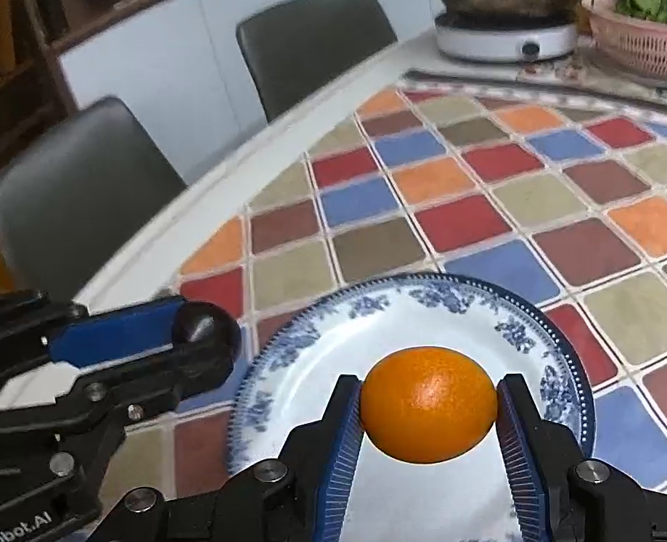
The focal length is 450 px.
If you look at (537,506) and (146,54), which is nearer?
(537,506)

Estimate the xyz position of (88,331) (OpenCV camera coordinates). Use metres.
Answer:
(-0.093, 0.022, 0.148)

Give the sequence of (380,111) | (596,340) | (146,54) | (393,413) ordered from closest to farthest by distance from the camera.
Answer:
(393,413)
(596,340)
(380,111)
(146,54)

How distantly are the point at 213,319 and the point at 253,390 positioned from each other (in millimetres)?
144

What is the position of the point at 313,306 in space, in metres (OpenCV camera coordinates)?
(-0.014, 0.025, 0.322)

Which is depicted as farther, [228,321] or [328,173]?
[328,173]

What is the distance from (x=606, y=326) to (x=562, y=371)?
0.189 ft

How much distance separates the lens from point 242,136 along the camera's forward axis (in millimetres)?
1172

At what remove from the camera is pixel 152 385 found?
12.4 centimetres

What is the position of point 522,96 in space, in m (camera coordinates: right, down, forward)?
(0.238, -0.230, 0.515)

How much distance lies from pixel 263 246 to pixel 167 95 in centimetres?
75.3

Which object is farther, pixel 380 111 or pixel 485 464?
pixel 380 111

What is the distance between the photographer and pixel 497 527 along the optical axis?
0.183 m

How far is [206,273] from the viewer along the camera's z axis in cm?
41.0

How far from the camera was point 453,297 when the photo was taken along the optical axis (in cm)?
29.6

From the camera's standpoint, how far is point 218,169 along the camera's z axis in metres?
0.565

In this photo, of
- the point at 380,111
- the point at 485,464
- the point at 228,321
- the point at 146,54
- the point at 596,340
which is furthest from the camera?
the point at 146,54

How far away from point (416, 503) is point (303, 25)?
859 mm

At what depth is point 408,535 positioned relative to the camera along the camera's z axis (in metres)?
0.199

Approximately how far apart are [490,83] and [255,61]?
1.438 ft

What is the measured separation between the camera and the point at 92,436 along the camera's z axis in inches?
3.83

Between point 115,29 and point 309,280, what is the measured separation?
0.836 metres

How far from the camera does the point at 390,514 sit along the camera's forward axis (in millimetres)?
212
